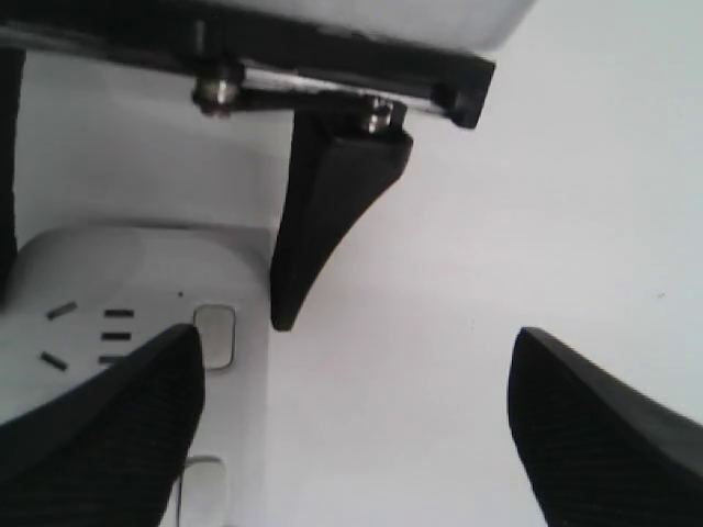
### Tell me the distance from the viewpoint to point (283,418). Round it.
18 cm.

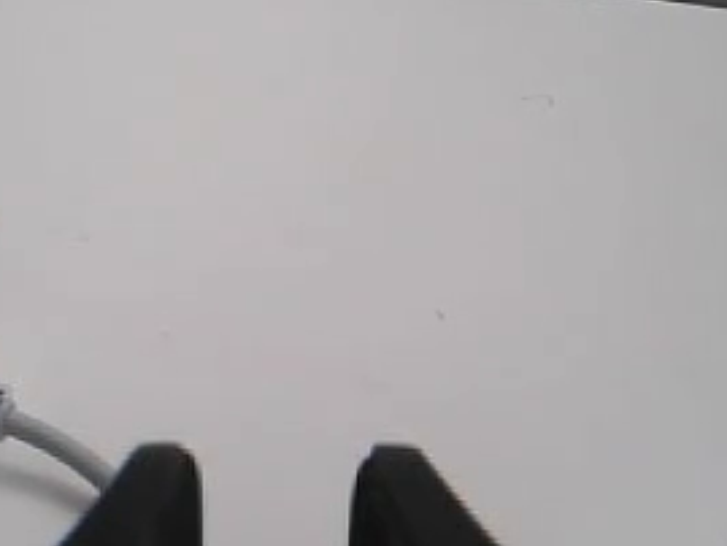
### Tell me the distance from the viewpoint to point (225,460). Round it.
38 cm.

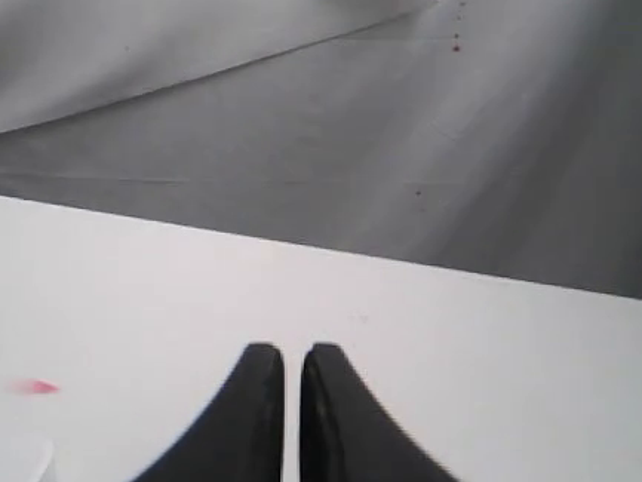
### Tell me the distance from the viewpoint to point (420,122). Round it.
123 cm.

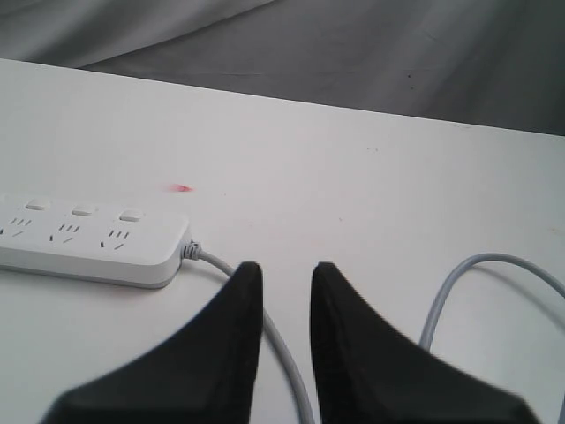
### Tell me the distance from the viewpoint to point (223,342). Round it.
8 cm.

